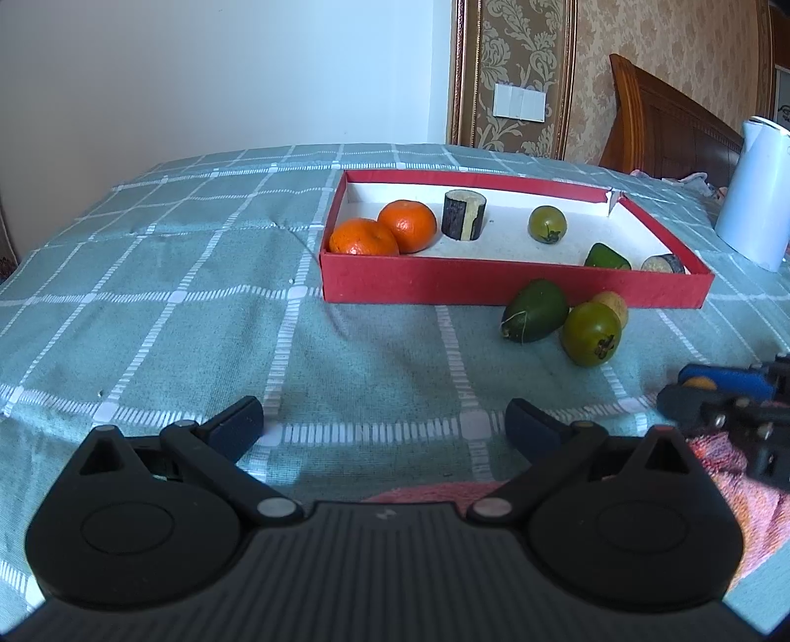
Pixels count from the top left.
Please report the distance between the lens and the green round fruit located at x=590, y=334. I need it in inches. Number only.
6.5
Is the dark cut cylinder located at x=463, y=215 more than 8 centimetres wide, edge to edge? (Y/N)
N
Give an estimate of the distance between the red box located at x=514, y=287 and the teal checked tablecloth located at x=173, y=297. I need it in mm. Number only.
222
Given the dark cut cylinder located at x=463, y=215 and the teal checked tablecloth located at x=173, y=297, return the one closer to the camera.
teal checked tablecloth
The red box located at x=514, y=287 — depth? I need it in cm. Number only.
20.9
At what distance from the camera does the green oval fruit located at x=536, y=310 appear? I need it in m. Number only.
0.184
